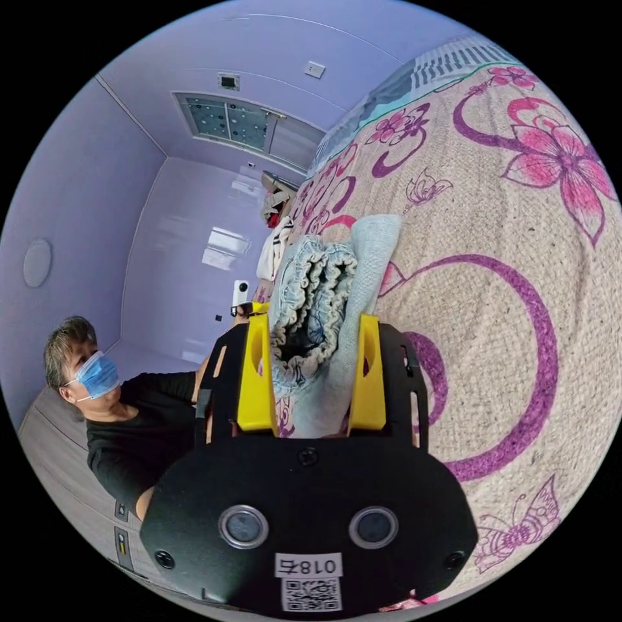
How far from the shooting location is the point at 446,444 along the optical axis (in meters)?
0.09

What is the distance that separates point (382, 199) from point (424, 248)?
0.14 meters

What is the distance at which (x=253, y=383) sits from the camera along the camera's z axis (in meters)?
0.07

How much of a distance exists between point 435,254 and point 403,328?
75 millimetres

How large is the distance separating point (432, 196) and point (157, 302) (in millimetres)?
3461

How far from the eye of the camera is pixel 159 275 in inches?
88.30

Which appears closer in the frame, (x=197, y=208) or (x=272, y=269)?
(x=272, y=269)

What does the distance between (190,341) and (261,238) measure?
6.766 ft

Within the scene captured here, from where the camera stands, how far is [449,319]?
116 millimetres

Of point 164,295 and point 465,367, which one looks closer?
point 465,367

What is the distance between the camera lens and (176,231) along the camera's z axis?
2.17 metres

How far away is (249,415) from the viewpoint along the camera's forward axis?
0.06 m

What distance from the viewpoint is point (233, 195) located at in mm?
2279

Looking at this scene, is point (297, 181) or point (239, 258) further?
point (239, 258)

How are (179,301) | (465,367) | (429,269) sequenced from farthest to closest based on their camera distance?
(179,301), (429,269), (465,367)

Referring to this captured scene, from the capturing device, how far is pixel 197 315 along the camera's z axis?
102.64 inches

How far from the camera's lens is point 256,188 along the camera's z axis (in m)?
2.34

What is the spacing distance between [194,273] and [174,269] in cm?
34.8

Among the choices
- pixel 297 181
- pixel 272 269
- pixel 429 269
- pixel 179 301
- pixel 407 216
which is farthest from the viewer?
pixel 179 301

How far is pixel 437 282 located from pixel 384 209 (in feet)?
0.50

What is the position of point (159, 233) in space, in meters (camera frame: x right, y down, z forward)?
(-2.432, -1.313, 2.064)

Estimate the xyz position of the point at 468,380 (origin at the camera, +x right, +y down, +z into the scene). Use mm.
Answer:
(103, 42, 92)

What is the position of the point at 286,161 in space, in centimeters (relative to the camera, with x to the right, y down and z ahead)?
(-31.0, -176.2, 161.2)
